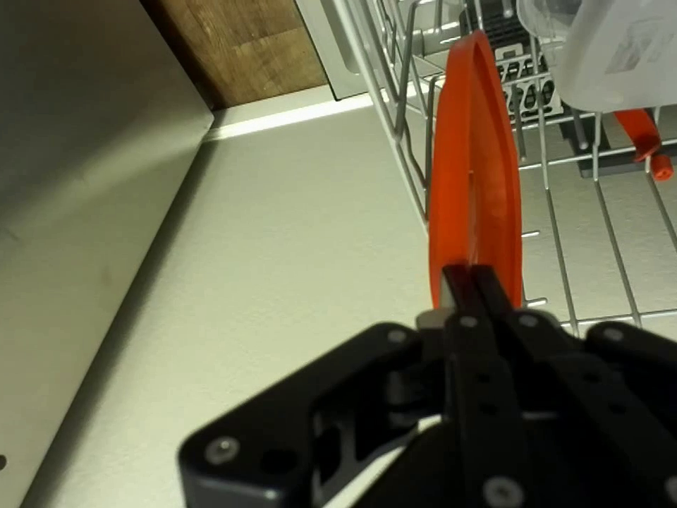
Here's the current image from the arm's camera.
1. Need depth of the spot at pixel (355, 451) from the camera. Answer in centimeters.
11.2 cm
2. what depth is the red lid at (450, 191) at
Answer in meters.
0.175 m
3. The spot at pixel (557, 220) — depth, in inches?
16.5 in
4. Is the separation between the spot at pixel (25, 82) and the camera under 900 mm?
yes
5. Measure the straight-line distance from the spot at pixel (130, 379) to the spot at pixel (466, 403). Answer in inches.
26.2 in
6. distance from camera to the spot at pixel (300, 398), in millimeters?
99 mm
